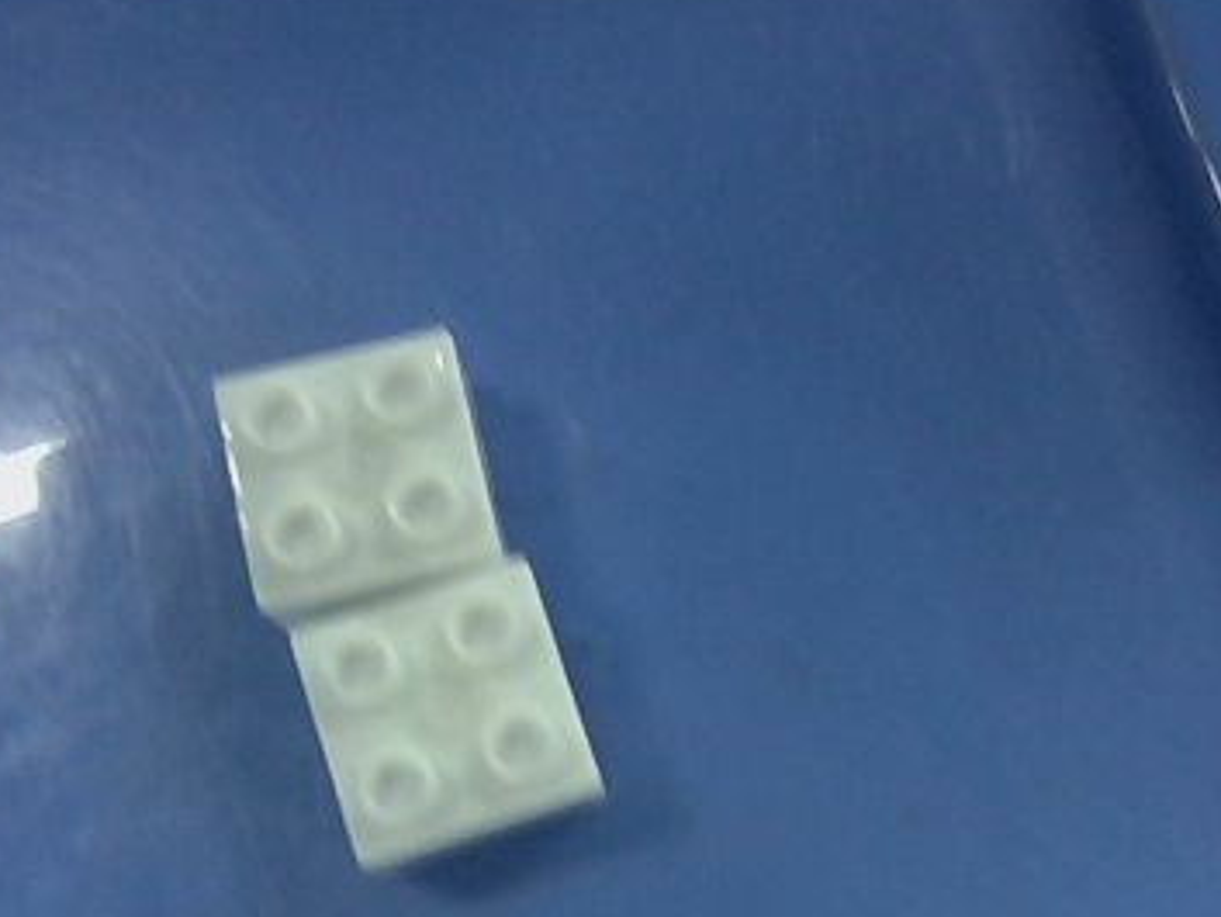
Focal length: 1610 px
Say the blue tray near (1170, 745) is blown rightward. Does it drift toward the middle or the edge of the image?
The edge.
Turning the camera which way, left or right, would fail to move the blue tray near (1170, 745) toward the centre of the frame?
Left.
